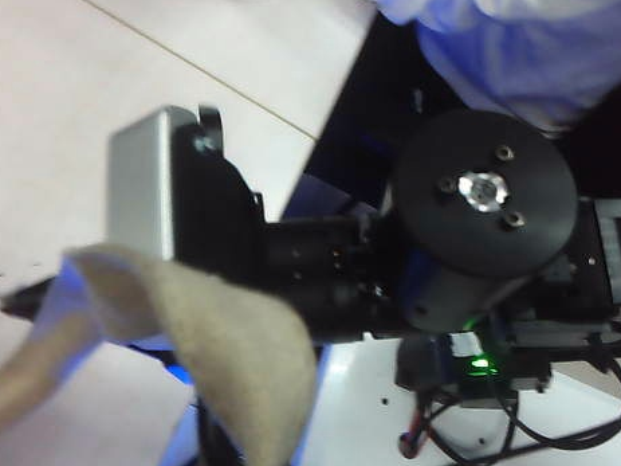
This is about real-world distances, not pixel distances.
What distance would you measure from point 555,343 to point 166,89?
364mm

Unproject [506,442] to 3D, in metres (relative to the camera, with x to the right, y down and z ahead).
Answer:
(0.168, 0.179, 0.520)

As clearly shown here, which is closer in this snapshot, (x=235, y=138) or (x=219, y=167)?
(x=219, y=167)

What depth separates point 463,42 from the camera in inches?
27.25

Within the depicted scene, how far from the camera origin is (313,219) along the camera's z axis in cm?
27.4

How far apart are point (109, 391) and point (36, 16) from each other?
0.950ft

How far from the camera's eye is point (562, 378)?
0.573 m

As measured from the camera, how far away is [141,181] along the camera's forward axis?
0.585 feet

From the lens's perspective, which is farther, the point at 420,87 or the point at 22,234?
the point at 420,87

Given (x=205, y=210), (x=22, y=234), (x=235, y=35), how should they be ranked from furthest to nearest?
1. (x=235, y=35)
2. (x=22, y=234)
3. (x=205, y=210)

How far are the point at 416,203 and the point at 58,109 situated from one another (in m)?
0.354

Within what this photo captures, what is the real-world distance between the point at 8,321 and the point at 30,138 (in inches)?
5.21

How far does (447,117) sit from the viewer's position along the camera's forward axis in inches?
8.14

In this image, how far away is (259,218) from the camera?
25.8cm

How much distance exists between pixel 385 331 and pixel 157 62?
1.127ft

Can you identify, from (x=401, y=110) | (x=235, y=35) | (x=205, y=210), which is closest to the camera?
(x=205, y=210)

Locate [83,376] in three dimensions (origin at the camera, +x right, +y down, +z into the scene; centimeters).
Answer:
(-15.0, 9.5, 40.8)

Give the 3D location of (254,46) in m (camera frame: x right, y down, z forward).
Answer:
(-0.050, -0.167, 0.546)

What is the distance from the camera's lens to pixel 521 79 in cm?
69.5

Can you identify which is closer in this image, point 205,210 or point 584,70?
point 205,210

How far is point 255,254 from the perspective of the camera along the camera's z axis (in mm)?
244

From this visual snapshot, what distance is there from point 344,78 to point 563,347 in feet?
1.206

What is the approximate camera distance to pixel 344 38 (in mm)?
588
